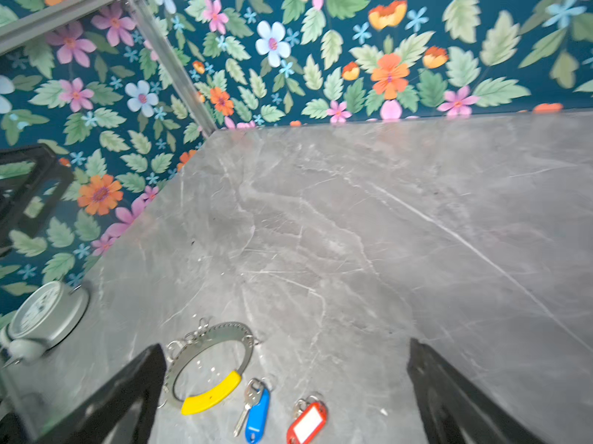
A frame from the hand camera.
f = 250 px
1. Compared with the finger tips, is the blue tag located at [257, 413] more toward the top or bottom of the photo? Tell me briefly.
The blue tag located at [257, 413] is closer to the bottom edge than the finger tips.
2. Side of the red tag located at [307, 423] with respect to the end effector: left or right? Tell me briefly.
Right.
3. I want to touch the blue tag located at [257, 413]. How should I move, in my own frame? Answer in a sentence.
Move the gripper 1.2 inches to the left, 8.9 inches down and 3.7 inches forward.
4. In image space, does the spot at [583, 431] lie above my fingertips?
No.
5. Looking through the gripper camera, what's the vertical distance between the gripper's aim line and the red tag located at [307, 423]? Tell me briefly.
A correction of 8.2 inches down.
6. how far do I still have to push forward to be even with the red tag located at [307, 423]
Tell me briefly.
Close to 3.0 inches.
